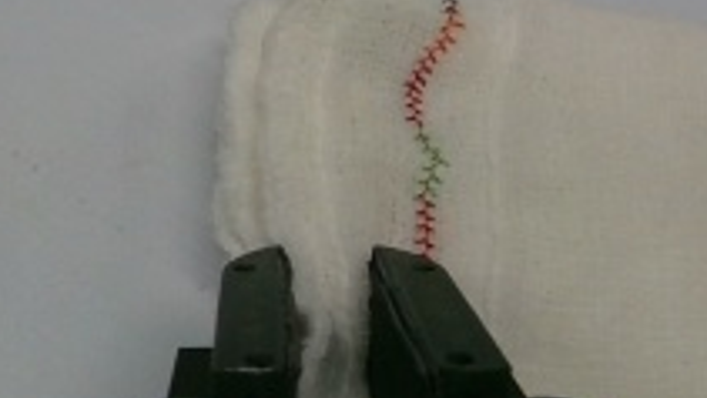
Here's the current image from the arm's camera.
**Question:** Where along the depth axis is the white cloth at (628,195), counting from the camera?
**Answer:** ~135 mm

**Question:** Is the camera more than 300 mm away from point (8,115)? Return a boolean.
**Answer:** false

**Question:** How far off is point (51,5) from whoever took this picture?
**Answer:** ~147 mm

